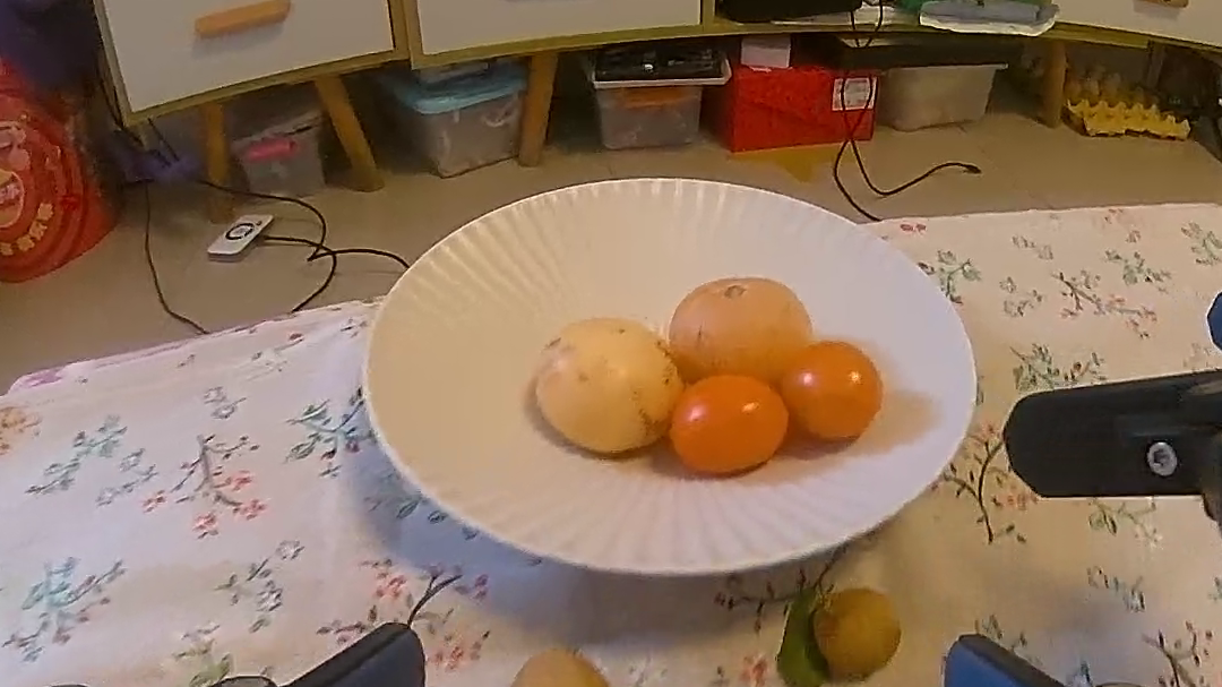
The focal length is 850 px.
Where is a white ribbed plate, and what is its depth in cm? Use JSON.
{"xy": [508, 305], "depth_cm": 32.3}
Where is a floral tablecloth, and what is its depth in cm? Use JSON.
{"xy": [146, 508], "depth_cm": 26.9}
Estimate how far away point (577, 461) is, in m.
0.28
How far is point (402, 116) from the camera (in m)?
1.08
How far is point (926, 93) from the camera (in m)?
1.19
